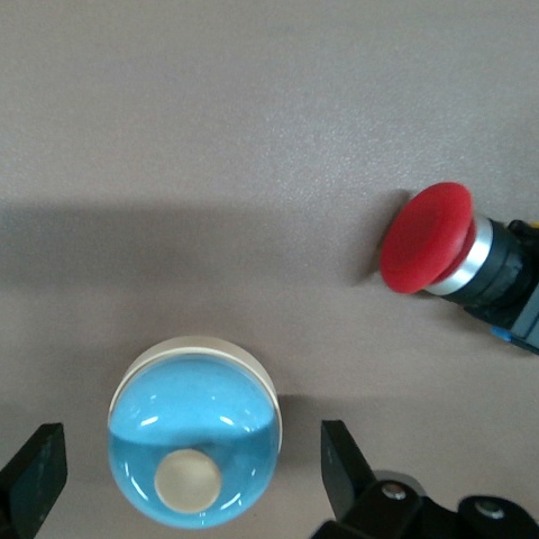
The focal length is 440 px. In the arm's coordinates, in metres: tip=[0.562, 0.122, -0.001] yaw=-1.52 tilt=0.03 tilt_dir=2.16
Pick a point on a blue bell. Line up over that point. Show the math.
Blue bell: pixel (193, 448)
Where the gripper would land: (192, 429)
Error right in the picture ≈ 0.004 m
Error up in the picture ≈ 0.011 m, after correcting for the viewing angle (in raw pixels, the point is below the landing spot)
Picture right, in the arm's axes = (cos(yaw), sin(yaw)) = (cos(-1.52), sin(-1.52)) = (0.051, -0.999)
Picture up, in the arm's axes = (-sin(yaw), cos(yaw)) = (0.999, 0.051)
Move = error right * picture right + error up * picture up = 0.004 * (0.051, -0.999) + 0.011 * (0.999, 0.051) = (0.011, -0.003) m
New position = tip + move = (0.562, 0.122) + (0.011, -0.003) = (0.573, 0.119) m
Distance to move = sqrt(0.011^2 + (-0.003)^2) = 0.011 m
Lined up before moving (within 0.02 m)? 0.011 < 0.02, so yes
